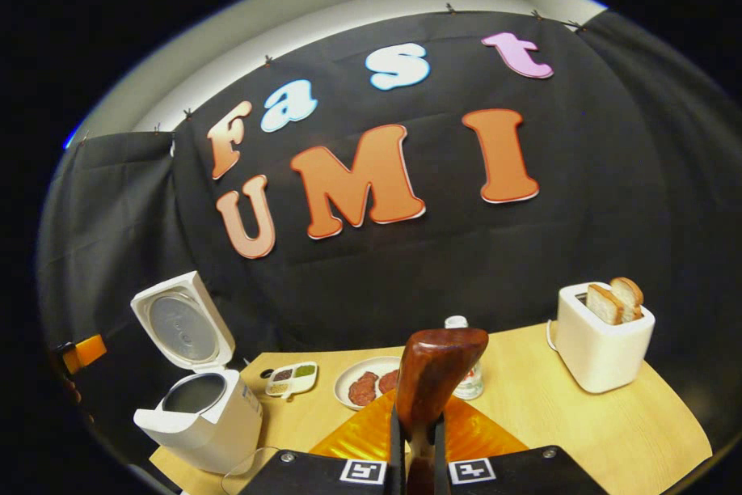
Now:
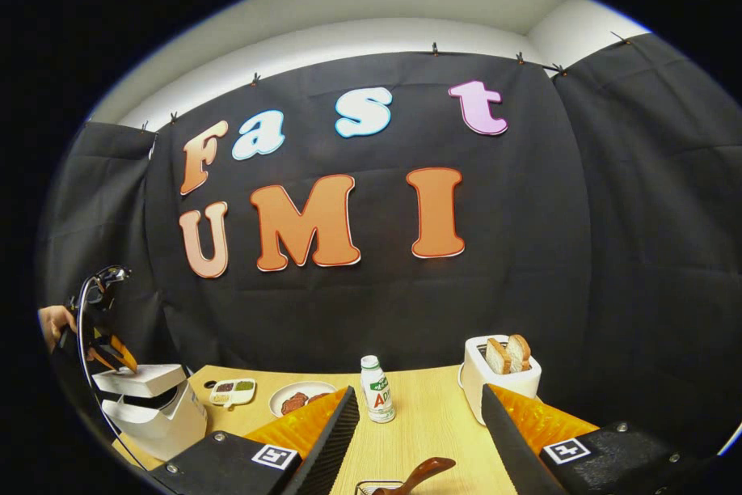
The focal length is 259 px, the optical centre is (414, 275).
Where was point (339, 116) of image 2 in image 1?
[373, 72]
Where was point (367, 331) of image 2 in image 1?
[441, 292]
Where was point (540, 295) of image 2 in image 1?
[621, 242]
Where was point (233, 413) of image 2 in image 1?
[293, 404]
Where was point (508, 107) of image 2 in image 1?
[547, 55]
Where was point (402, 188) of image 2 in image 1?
[460, 131]
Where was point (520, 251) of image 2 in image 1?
[595, 194]
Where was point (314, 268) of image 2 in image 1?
[373, 228]
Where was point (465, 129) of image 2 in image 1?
[511, 73]
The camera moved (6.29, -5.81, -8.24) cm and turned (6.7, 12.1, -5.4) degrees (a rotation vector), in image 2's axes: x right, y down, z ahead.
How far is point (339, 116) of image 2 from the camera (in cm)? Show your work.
In image 1: (373, 72)
Lens distortion: too large to triangulate
Depth ≈ 67.1 cm
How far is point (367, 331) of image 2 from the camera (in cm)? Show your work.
In image 1: (441, 292)
Lens distortion: too large to triangulate
Depth ≈ 78.9 cm
